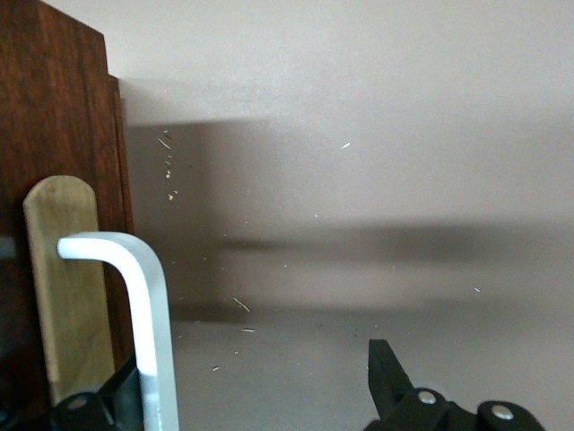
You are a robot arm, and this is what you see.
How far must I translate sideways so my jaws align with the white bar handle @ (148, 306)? 0.039 metres to the left
